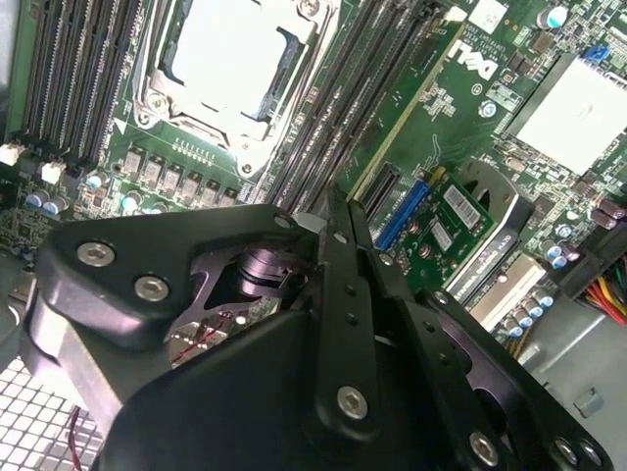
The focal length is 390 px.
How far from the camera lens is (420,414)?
74mm

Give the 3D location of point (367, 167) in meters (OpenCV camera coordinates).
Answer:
(0.024, -0.029, 0.170)

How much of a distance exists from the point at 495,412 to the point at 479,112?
14.5cm

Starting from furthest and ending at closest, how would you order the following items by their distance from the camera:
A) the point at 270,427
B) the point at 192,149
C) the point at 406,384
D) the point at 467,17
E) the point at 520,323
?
1. the point at 520,323
2. the point at 192,149
3. the point at 467,17
4. the point at 406,384
5. the point at 270,427

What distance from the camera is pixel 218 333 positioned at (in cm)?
24.0

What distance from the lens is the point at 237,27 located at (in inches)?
6.59

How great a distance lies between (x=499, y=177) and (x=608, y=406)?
0.457ft

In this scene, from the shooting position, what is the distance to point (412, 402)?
3.04 inches

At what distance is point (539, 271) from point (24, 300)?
287 mm

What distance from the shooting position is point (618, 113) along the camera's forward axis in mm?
180

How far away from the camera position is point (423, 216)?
191 millimetres

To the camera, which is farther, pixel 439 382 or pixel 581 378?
pixel 581 378

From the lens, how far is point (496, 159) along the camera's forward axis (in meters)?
0.20

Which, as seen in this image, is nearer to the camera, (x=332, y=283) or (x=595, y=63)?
(x=332, y=283)

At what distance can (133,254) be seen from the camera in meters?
0.08

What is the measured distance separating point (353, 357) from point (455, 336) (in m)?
0.05

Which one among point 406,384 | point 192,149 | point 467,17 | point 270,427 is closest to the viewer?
point 270,427

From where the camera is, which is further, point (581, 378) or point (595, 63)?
point (581, 378)

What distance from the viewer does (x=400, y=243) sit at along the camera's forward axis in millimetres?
202

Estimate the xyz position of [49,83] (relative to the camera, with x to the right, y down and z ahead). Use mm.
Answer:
(-126, -71, 184)

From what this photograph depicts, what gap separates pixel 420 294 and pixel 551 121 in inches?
4.82

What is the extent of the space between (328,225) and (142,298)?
77 mm

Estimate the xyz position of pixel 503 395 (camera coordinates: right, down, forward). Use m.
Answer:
(0.048, 0.041, 0.096)
